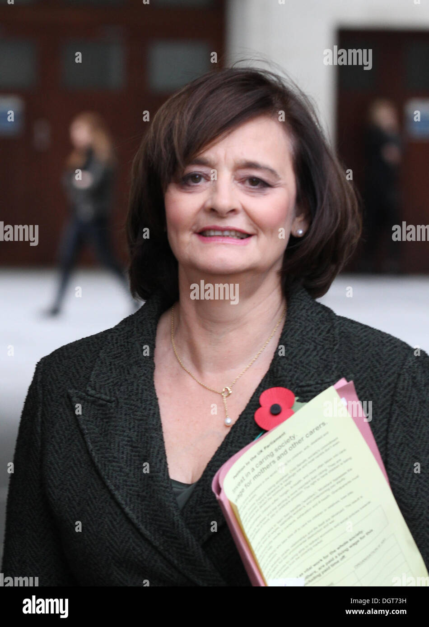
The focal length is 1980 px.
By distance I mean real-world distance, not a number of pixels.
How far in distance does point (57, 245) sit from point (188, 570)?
24464mm

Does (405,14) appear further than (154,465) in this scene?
Yes

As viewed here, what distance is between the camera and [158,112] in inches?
173

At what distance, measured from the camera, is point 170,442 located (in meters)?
4.16

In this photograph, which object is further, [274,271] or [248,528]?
[274,271]

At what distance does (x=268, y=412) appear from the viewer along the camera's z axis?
3842mm

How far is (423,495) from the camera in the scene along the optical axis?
378 cm

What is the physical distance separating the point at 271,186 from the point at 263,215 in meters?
0.08

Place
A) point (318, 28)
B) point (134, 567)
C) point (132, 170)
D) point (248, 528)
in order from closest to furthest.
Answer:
point (248, 528), point (134, 567), point (132, 170), point (318, 28)

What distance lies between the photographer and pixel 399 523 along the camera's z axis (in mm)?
3381

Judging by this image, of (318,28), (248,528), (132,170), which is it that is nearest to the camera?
(248,528)

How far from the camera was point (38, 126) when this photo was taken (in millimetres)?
27937

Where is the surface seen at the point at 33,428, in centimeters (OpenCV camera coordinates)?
(-39, 25, 430)

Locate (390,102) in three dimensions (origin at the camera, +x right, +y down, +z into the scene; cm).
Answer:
(243, -292, 2737)

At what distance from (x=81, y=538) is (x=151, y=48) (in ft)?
78.3

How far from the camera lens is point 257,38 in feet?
81.0

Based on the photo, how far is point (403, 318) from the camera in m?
18.6

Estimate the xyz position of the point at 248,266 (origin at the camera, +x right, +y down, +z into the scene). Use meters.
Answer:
(0.07, -0.10, 4.11)

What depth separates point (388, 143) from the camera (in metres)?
25.3

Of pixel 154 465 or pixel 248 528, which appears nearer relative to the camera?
pixel 248 528

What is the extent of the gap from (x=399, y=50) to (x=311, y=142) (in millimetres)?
23263

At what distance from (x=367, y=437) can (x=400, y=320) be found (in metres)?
14.8

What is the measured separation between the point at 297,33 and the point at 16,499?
20.9 meters
